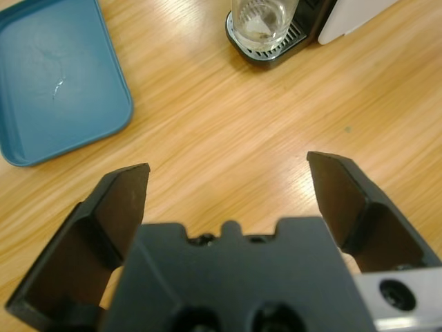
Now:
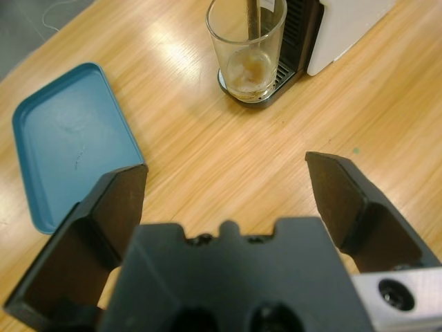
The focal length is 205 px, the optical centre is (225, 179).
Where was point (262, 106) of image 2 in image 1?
[267, 67]
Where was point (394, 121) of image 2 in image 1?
[387, 107]
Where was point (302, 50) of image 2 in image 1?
[320, 12]
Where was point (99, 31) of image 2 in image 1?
out of view
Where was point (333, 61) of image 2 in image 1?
[344, 34]
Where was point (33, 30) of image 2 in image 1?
out of view
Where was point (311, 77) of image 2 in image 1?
[320, 45]
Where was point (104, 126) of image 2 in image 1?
[90, 56]
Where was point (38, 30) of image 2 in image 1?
out of view
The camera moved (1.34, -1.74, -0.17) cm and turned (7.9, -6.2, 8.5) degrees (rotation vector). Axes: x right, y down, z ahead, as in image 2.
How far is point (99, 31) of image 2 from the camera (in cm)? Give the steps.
Same point in image 1: out of view, so can't triangulate
Depth ≈ 35.6 cm
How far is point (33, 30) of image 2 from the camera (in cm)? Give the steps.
Same point in image 1: out of view, so can't triangulate
Depth ≈ 157.1 cm
